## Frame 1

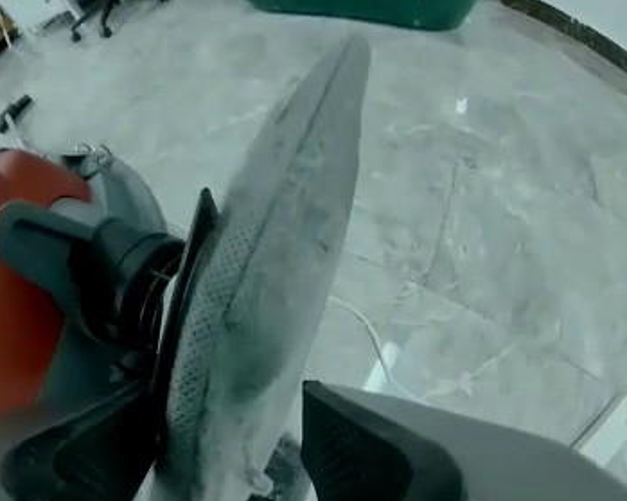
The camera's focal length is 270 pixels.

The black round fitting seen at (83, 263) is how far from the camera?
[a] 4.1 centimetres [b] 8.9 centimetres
[b] 8.9 centimetres
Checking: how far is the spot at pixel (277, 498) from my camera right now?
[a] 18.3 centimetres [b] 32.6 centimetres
[b] 32.6 centimetres
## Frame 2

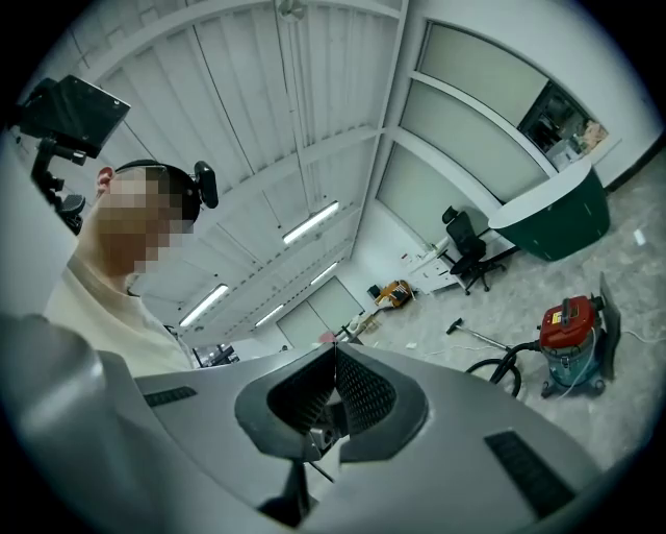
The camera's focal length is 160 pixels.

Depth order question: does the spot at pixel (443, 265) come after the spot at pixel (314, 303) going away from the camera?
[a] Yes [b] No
[b] No
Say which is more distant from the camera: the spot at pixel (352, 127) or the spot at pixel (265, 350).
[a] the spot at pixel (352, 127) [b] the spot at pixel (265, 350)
[b] the spot at pixel (265, 350)
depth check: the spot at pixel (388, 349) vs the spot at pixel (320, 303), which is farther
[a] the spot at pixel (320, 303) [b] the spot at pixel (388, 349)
[a] the spot at pixel (320, 303)
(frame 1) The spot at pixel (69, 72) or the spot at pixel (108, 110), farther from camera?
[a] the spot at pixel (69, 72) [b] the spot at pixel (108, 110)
[a] the spot at pixel (69, 72)
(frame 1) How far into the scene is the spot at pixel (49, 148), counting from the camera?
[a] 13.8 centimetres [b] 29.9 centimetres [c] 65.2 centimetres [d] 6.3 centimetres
[c] 65.2 centimetres
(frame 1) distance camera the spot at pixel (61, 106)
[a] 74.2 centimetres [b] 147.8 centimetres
[a] 74.2 centimetres
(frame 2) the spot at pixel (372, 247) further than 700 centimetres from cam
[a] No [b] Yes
[a] No
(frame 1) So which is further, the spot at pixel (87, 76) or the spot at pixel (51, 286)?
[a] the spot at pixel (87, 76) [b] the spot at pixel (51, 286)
[a] the spot at pixel (87, 76)
